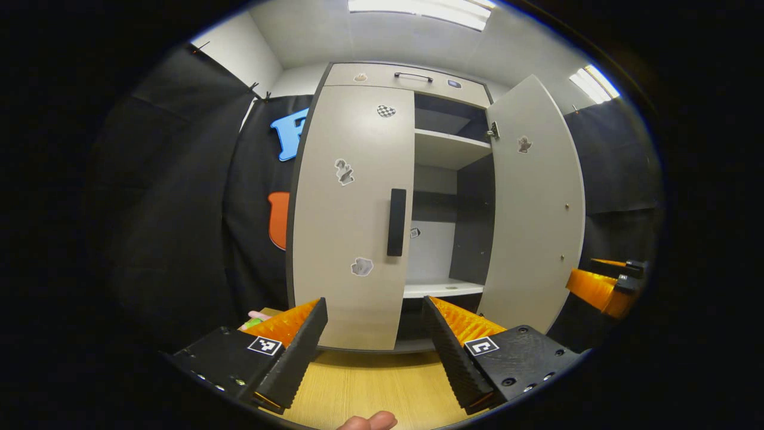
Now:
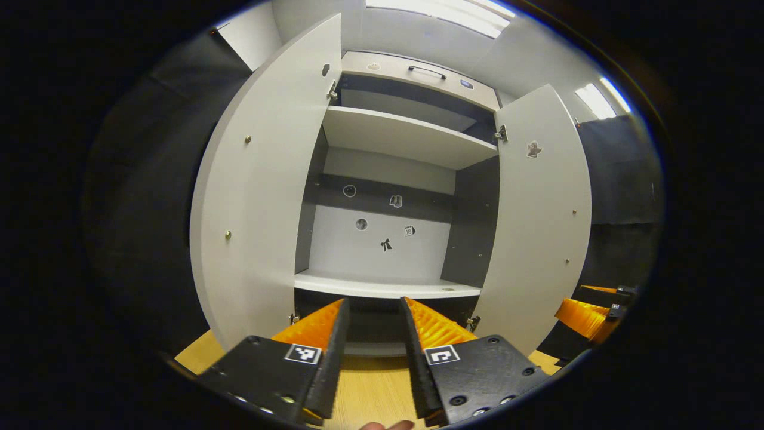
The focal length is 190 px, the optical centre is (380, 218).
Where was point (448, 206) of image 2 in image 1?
[451, 206]
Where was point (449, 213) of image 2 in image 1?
[453, 213]
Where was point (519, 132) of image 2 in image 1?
[509, 128]
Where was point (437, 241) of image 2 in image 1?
[443, 241]
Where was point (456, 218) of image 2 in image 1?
[460, 217]
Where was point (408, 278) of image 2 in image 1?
[418, 278]
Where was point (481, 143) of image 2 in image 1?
[473, 143]
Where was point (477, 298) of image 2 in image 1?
[481, 296]
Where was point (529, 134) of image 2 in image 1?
[518, 130]
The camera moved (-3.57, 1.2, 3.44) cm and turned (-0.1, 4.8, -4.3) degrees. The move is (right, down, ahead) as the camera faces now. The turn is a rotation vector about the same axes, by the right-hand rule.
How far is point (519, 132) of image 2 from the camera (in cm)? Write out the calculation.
Same point in image 1: (509, 128)
Lens distortion: too large to triangulate
Depth by eye ≈ 31.7 cm
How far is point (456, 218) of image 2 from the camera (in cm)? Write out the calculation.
Same point in image 1: (460, 217)
Lens distortion: small
With the camera's turn undone = (460, 217) rotated by (0.1, -4.8, 4.3) degrees = (442, 222)
Shift in x = 442 - 456 = -14 px
Pixels from centre = 442 - 380 = 62 px
Depth = (focal length * move right - pixels from centre * move ahead) / shift = (190 * (-3.57) - 62 * 3.44) / (-14) = (-678.3 - 213.28) / (-14) = -891.58 / (-14) = 63.7 cm
